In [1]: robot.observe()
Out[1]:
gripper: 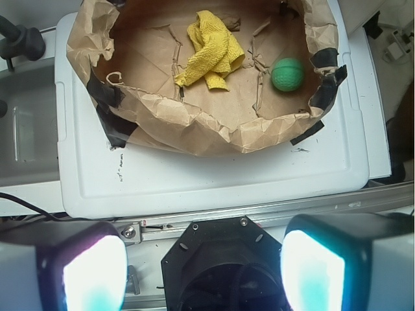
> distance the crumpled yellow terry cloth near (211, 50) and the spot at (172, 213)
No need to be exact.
0.20 m
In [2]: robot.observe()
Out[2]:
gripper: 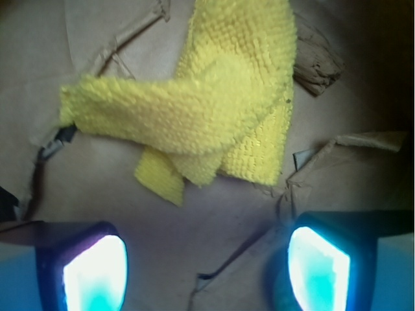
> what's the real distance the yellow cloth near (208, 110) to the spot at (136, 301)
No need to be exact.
0.10 m
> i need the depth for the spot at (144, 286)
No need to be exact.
0.11 m
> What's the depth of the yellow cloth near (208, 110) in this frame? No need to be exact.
0.06 m
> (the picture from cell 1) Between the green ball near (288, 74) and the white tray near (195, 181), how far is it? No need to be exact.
0.17 m
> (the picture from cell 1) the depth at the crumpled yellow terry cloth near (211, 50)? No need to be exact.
0.24 m
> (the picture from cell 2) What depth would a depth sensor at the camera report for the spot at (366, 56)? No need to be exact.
0.09 m
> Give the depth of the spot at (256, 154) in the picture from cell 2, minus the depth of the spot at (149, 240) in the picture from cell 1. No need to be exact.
-0.20 m
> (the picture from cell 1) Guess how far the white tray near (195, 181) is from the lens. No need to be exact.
0.27 m
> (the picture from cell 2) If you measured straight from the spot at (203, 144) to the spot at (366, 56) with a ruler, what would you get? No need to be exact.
0.10 m
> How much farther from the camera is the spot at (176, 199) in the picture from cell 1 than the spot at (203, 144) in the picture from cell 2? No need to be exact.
0.21 m
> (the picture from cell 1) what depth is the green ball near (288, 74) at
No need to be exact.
0.25 m
